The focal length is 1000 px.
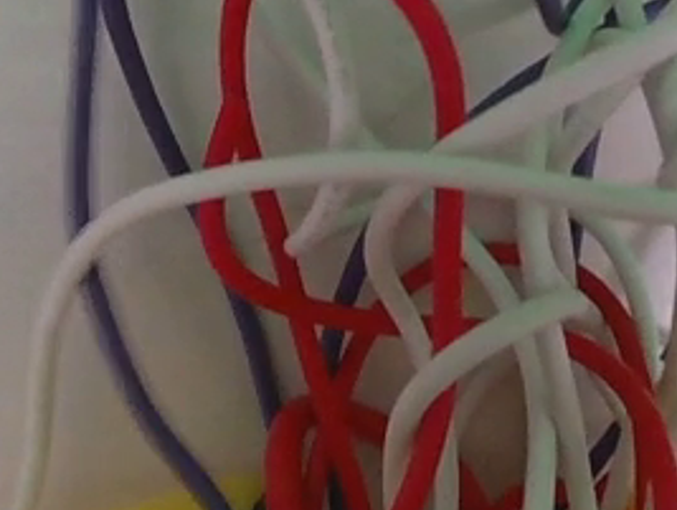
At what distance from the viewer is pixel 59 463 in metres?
0.092

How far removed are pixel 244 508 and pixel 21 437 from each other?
0.022 meters

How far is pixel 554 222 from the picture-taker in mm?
70

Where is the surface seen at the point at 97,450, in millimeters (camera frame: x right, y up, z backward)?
(-21, -17, -92)

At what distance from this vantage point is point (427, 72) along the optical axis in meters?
0.085

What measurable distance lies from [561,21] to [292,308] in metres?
0.032

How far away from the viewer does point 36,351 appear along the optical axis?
0.086 m

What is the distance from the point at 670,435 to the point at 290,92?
4.1 cm

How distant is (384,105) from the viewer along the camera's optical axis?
0.085m

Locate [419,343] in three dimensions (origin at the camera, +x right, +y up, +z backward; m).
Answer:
(0.006, -0.006, -0.075)

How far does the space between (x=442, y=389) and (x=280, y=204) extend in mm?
24

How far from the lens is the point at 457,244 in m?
0.069

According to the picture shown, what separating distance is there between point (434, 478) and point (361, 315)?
0.014 meters

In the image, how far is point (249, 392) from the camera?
0.092 meters

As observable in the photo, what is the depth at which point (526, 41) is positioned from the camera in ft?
0.276

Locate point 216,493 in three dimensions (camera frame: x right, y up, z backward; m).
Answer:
(-0.010, -0.019, -0.084)

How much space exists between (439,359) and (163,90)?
33mm

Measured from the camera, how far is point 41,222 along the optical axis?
8.5cm
